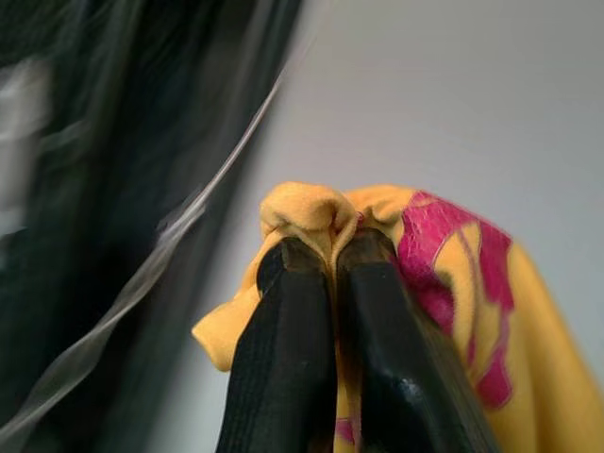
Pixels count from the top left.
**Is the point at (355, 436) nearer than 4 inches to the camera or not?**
Yes.

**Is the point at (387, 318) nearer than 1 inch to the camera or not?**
No.

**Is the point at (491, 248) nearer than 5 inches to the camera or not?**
Yes.

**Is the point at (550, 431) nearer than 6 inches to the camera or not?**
Yes.

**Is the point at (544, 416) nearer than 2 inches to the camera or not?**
No.

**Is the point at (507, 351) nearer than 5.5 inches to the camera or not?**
Yes.

